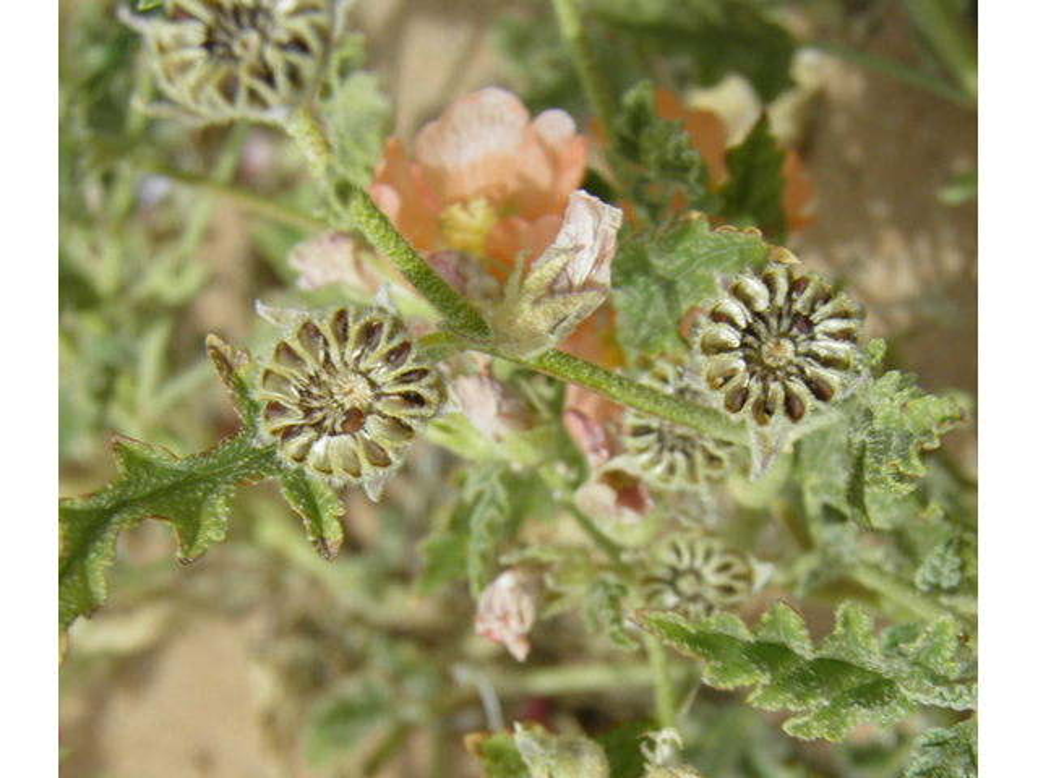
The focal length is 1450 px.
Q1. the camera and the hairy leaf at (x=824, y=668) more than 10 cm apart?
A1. no

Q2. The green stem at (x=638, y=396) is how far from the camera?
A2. ~6.7 cm

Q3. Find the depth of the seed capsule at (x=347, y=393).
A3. ~6.4 cm

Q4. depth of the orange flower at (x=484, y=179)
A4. ~8.2 cm

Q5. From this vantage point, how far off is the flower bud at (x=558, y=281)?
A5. ~6.6 cm

